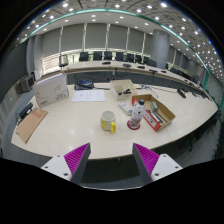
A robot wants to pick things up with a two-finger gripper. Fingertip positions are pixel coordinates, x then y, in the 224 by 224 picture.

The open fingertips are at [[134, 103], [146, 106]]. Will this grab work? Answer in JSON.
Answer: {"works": true}

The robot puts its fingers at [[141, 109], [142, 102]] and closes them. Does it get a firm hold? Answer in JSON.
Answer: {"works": true}

